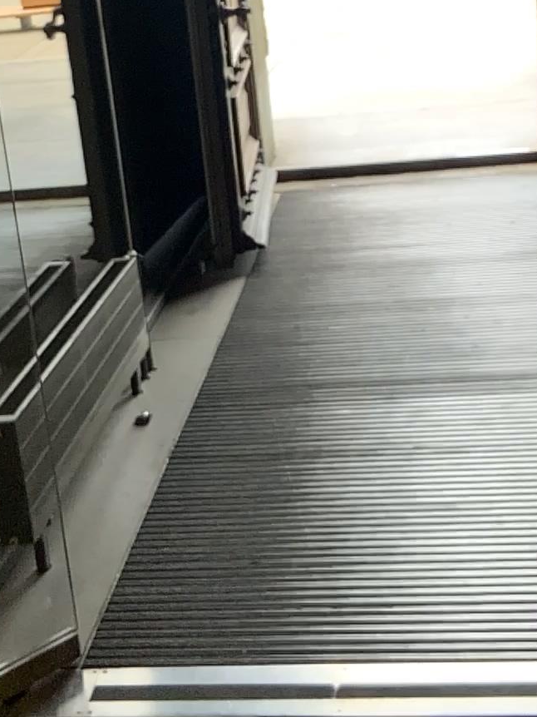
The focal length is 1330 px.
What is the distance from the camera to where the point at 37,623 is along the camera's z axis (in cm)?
281

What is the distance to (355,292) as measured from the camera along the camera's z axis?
4.61m

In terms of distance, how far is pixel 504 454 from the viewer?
3321mm

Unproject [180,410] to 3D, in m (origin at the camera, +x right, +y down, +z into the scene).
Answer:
(-0.25, 0.15, 3.81)

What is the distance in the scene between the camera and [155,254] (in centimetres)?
479

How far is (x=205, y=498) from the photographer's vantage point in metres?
3.28

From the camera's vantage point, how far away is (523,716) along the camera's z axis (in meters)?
2.37

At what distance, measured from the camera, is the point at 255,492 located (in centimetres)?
328

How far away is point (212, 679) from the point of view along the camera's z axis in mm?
2559

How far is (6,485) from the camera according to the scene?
3.10 metres

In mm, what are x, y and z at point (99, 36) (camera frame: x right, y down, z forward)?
(-526, -998, 4053)
